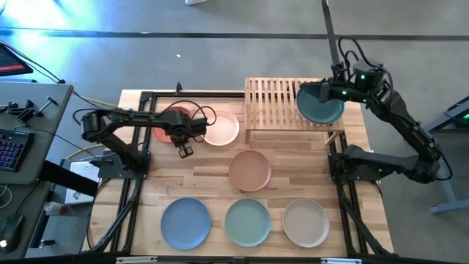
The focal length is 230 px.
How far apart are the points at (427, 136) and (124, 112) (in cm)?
86.4
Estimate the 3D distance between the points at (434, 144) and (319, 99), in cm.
33.0
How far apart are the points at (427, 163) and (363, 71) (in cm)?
32.4
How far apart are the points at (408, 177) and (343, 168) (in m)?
0.242
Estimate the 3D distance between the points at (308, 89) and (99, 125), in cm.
64.7
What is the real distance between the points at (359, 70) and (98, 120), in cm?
75.2
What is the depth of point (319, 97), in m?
0.663
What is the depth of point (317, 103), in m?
0.671
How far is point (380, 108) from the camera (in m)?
0.629
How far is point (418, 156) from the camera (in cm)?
72.4
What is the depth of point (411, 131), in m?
0.630
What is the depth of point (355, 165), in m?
0.902
